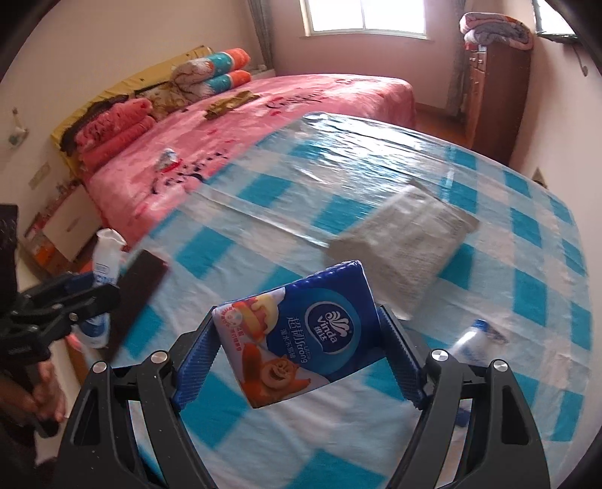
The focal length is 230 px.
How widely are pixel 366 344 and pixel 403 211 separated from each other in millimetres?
145

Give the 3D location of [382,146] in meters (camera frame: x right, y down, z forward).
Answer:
(0.125, -0.162, 0.325)

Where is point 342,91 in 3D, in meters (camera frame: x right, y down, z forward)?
(0.186, -0.751, 0.910)

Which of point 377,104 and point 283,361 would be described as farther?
point 377,104

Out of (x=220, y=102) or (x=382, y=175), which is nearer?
(x=382, y=175)

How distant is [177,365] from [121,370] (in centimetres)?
2.7

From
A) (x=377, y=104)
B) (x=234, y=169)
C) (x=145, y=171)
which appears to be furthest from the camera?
(x=377, y=104)

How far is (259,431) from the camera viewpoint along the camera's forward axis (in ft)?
0.407

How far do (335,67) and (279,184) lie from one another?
8.936 ft

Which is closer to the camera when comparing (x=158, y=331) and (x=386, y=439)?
(x=386, y=439)

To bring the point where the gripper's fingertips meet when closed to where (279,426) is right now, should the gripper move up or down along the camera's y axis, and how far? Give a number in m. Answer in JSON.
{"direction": "down", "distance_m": 0.087}

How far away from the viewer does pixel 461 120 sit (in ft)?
5.476

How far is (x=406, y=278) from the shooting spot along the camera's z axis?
167 mm

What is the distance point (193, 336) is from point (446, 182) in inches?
12.56

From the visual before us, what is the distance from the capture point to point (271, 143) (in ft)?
1.190

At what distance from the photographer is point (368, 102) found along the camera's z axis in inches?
31.27

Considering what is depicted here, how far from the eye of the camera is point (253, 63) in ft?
7.203

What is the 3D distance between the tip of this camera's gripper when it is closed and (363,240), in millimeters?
92

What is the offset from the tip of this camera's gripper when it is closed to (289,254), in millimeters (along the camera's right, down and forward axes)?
(-14, -32, 89)

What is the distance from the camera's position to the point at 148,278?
210 millimetres

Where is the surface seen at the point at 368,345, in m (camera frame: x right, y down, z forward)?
(0.031, 0.045, 0.099)

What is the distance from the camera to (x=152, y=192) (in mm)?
564

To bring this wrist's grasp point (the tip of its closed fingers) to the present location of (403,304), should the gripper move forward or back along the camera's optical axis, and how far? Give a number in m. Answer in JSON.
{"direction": "forward", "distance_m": 0.033}

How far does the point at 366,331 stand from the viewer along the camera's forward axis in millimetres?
100

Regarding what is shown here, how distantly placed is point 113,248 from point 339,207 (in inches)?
8.56

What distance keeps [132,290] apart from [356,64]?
282.9cm

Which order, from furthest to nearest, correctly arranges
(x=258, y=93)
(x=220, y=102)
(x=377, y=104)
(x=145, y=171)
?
(x=258, y=93) > (x=220, y=102) > (x=377, y=104) > (x=145, y=171)
